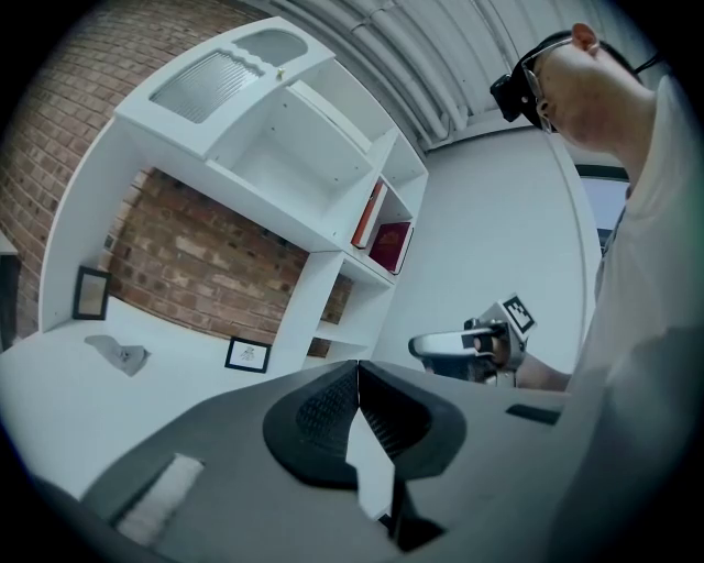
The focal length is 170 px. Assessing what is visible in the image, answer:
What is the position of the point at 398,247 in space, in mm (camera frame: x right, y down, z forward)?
(170, -126, 634)

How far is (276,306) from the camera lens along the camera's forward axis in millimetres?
668

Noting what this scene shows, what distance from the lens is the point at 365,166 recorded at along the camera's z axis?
1.728ft

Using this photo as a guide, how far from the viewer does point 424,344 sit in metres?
0.174

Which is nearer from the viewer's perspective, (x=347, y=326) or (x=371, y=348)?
(x=371, y=348)

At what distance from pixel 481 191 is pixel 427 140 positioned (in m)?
0.641

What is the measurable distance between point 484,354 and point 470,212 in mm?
1067

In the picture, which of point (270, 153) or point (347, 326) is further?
point (347, 326)

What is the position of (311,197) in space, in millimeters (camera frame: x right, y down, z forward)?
(-181, -345, 639)

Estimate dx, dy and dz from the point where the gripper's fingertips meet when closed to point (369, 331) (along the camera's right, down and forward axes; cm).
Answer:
(4.8, 15.6, 54.7)

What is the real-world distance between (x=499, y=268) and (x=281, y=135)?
1.141m

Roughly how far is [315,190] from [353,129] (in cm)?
28.9

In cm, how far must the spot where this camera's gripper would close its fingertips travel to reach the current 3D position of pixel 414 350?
9.5

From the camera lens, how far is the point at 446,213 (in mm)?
1012

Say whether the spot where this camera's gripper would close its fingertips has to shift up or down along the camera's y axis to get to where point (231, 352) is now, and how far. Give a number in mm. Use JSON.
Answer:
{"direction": "down", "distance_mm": 199}

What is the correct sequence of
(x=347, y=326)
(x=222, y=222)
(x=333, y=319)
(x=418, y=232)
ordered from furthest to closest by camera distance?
(x=418, y=232), (x=333, y=319), (x=347, y=326), (x=222, y=222)

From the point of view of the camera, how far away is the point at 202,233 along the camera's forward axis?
0.458m

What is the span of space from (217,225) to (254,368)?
542 mm

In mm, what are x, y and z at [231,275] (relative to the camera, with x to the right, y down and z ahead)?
(-466, -18, 542)

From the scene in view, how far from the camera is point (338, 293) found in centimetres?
86.9

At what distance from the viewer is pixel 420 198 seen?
753mm

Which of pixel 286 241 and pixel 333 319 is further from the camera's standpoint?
pixel 333 319

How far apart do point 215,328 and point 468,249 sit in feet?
4.190

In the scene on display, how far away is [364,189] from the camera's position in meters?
0.524

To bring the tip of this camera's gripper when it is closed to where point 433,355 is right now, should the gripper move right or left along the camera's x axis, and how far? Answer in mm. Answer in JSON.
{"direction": "right", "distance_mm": 82}

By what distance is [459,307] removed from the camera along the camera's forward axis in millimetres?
773

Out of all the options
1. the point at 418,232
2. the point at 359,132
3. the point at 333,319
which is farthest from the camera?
the point at 418,232
